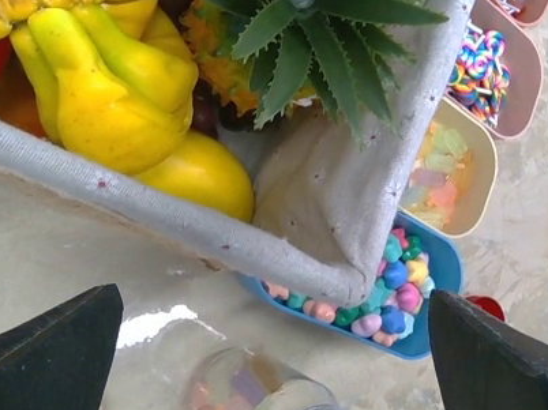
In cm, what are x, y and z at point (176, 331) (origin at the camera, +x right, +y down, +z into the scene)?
(-6.7, 8.7, 36.7)

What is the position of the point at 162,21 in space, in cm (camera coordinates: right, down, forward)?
(-5.8, -9.6, 28.0)

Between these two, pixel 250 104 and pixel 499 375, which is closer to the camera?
pixel 499 375

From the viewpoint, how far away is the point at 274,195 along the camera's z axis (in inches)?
11.93

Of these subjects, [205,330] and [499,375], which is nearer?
[499,375]

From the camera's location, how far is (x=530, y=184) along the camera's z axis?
20.92 inches

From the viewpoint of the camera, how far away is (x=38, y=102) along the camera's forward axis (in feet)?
0.691

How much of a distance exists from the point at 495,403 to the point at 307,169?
0.180 metres

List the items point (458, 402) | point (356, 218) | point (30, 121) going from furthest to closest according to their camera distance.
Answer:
point (30, 121) → point (356, 218) → point (458, 402)

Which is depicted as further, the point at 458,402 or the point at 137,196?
the point at 137,196

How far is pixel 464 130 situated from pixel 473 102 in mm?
27

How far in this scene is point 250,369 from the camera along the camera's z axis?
35.9 centimetres

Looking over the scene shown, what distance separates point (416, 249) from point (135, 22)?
284 millimetres

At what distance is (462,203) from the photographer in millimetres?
456

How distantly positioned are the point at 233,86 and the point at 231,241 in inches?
3.77

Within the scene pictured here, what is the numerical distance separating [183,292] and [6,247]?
0.113m

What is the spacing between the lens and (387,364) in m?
0.450

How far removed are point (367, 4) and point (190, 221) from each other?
0.093 metres

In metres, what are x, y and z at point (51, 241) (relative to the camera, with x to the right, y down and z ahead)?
(-0.137, 0.023, 0.332)

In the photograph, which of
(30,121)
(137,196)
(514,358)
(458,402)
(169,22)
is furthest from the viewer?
(169,22)

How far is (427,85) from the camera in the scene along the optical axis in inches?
9.12

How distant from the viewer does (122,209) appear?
0.178 m

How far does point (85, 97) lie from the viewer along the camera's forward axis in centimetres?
19.5
